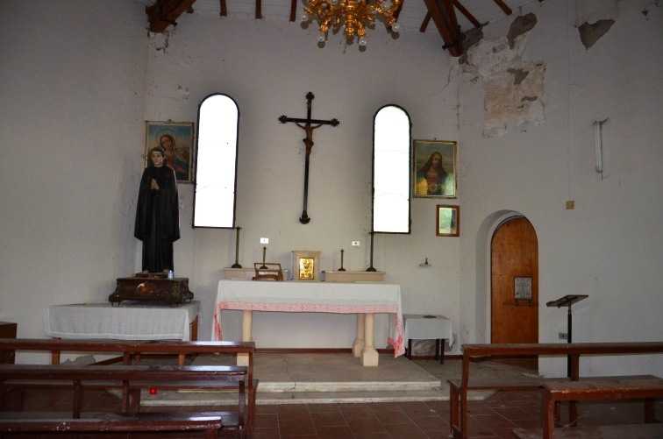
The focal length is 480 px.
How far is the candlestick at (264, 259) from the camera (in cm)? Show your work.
Edges: (266, 246), (263, 269)
Real size ~ 36.4 cm
Size in the image = sqrt((266 - 263)**2 + (269 - 246)**2) = 23 px
Depth = focal length * real size / size in the image = 480 * 36.4 / 23 = 759.7 cm
